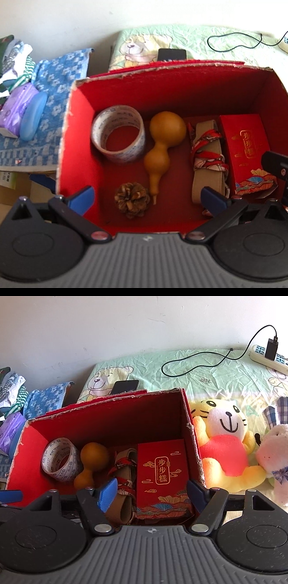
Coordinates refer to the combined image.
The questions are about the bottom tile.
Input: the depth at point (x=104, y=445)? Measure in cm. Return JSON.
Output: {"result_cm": 32.6}
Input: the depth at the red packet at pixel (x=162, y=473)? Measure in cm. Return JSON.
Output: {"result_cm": 24.5}
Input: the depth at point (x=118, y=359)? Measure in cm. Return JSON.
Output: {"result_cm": 54.6}
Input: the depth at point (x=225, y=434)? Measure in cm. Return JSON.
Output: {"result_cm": 22.7}
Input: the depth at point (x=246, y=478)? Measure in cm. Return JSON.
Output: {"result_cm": 20.3}
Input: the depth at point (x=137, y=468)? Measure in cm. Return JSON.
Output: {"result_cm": 25.9}
